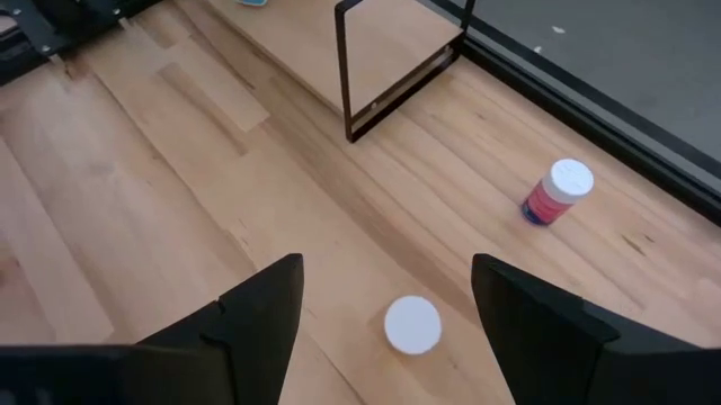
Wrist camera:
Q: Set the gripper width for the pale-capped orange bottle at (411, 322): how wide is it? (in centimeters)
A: 4.5 cm
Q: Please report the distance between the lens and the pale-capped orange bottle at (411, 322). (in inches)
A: 11.5 in
